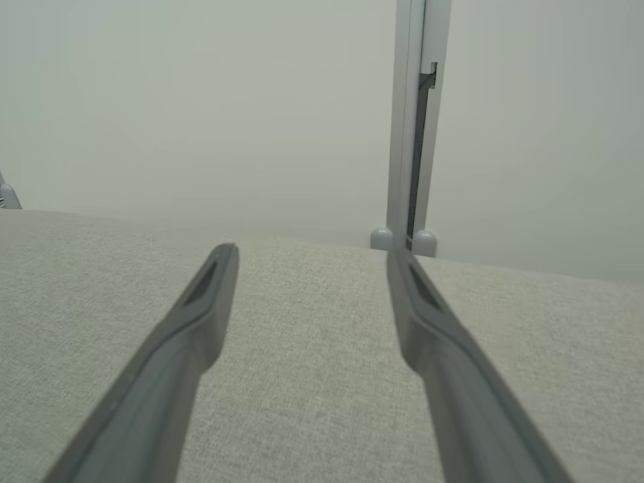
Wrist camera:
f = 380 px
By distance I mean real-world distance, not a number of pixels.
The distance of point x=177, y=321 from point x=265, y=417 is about 13.6 cm.
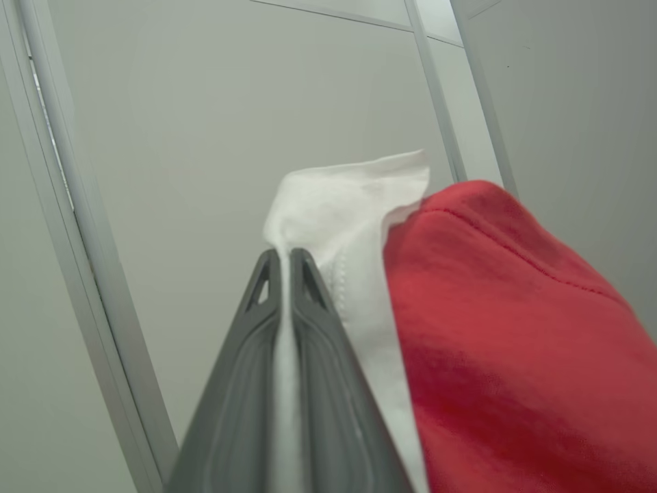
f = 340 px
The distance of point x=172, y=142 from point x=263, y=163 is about 14.6 cm.
